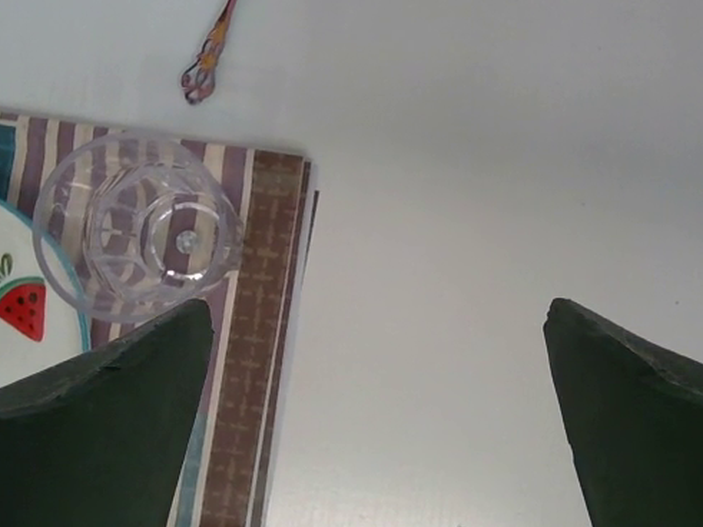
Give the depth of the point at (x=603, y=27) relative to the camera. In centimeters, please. ~33.8 centimeters
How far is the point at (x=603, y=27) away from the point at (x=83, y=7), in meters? ~0.323 meters
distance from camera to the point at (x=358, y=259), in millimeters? ~335 millimeters
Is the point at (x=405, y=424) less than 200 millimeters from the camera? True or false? false
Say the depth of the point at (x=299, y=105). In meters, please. ~0.340 meters
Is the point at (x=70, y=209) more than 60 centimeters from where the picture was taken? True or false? false
